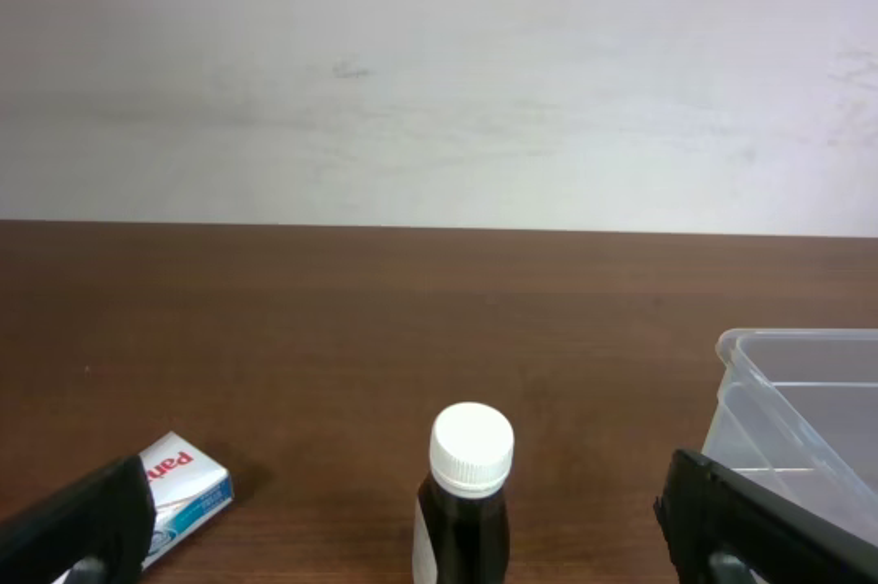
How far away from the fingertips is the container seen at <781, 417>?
Approx. 203 mm.
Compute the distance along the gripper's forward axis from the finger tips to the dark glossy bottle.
Approx. 64 mm.
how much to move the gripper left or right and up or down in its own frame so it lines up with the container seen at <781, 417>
Right by 157 mm, down by 73 mm.
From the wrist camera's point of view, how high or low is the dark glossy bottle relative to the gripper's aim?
Down by 81 mm.
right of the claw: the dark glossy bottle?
Yes.
